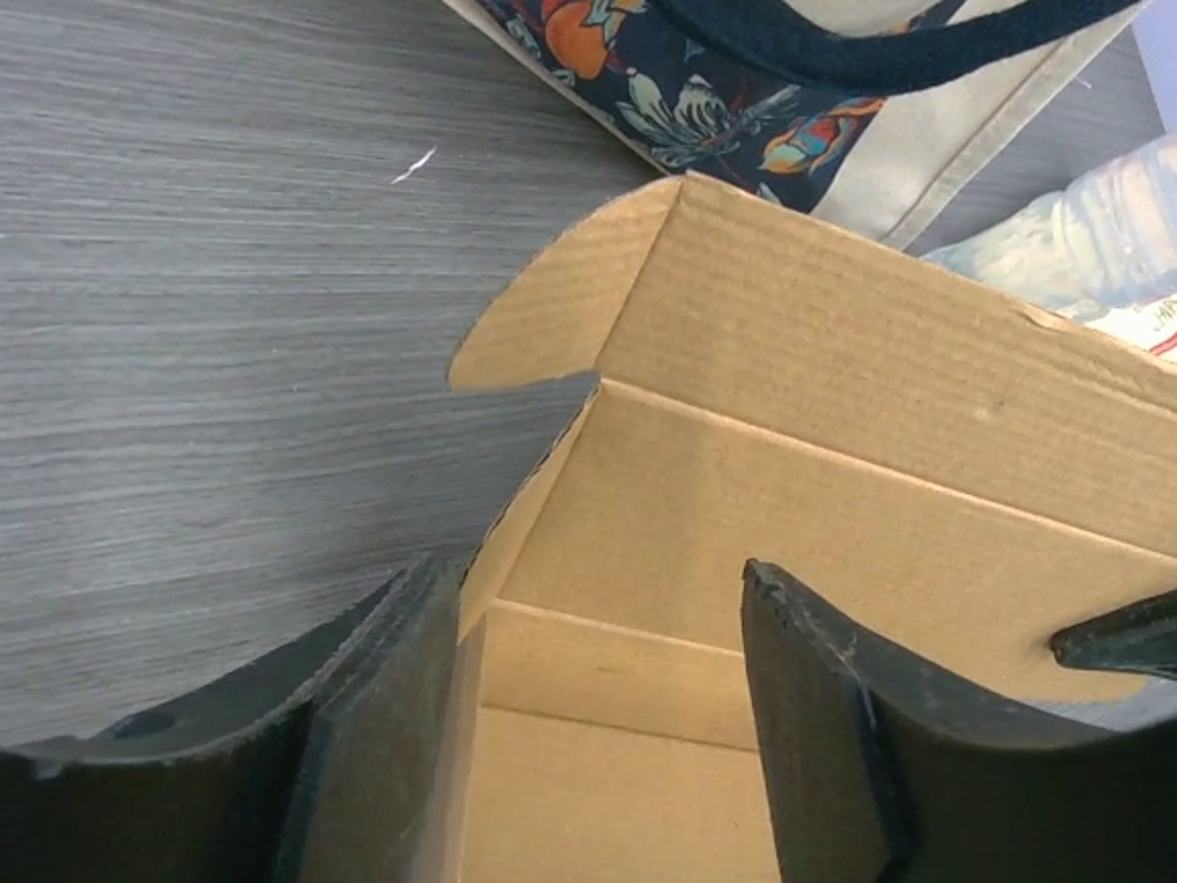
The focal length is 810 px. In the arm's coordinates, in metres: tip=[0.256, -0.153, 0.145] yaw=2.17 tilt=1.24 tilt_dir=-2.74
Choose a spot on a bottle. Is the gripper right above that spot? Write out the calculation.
Bottle: pixel (1157, 223)
Where the gripper would land: (399, 644)
Gap right in the picture ~ 0.256 m
Gap up in the picture ~ 0.167 m
Picture right, in the arm's axes = (cos(yaw), sin(yaw)) = (cos(2.17), sin(2.17)) = (-0.564, 0.826)
Picture up, in the arm's axes = (-sin(yaw), cos(yaw)) = (-0.826, -0.564)
Move = gap right * picture right + gap up * picture up = 0.256 * (-0.564, 0.826) + 0.167 * (-0.826, -0.564) = (-0.282, 0.117) m
Goal = tip + move = (0.256, -0.153) + (-0.282, 0.117) = (-0.026, -0.036) m
Distance to move = sqrt((-0.282)**2 + 0.117**2) = 0.305 m
Lined up (within 0.02 m)? 0.305 >= 0.02, so no
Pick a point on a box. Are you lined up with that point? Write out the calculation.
Box: pixel (979, 473)
Where the gripper would land: (399, 644)
Gap right in the picture ~ 0.094 m
Gap up in the picture ~ 0.031 m
Picture right, in the arm's axes = (cos(yaw), sin(yaw)) = (cos(2.17), sin(2.17)) = (-0.564, 0.826)
Picture up, in the arm's axes = (-sin(yaw), cos(yaw)) = (-0.826, -0.564)
Move = gap right * picture right + gap up * picture up = 0.094 * (-0.564, 0.826) + 0.031 * (-0.826, -0.564) = (-0.079, 0.060) m
Goal = tip + move = (0.256, -0.153) + (-0.079, 0.060) = (0.177, -0.093) m
Distance to move = sqrt((-0.079)**2 + 0.060**2) = 0.099 m
Lined up (within 0.02 m)? 0.099 >= 0.02, so no
